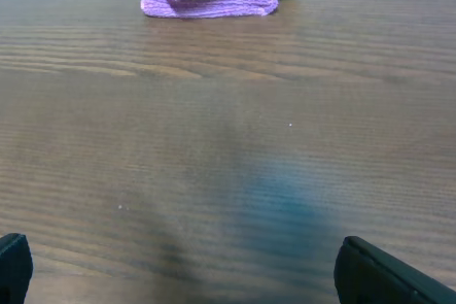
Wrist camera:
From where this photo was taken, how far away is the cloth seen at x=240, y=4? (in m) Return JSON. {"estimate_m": 0.360}
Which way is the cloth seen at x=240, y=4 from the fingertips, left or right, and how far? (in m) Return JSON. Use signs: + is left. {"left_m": -0.066}
